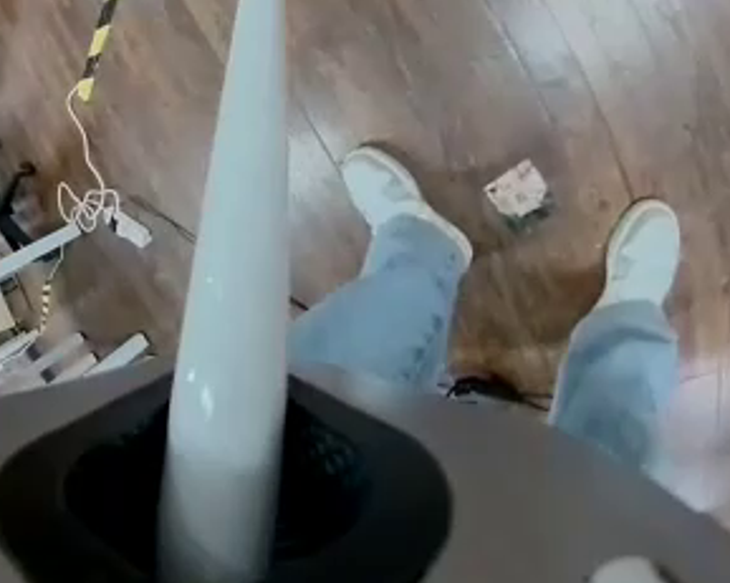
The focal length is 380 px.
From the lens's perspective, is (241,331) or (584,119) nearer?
(241,331)

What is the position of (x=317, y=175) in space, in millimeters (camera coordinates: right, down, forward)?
(-81, -207, 673)

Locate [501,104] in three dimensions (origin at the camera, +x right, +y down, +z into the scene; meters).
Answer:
(0.205, -0.246, 0.508)

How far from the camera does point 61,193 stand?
3.495 feet

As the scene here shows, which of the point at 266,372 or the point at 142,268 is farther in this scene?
the point at 142,268

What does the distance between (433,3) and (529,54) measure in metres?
0.147

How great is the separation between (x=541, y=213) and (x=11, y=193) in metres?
1.739

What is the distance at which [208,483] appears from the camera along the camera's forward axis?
79 mm

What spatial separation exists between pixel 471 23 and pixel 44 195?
1.587 metres

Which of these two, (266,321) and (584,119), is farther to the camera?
(584,119)

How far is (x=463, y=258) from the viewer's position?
2.104 feet

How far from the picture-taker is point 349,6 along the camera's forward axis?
1.541ft

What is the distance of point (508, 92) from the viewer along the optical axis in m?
0.493

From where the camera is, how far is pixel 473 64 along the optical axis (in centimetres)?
48.2

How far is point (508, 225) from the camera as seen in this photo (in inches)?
24.34

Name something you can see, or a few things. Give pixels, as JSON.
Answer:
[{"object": "handle", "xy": [238, 160]}]

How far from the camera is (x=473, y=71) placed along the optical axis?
0.490 metres

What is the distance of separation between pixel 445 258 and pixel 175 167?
63.4 centimetres
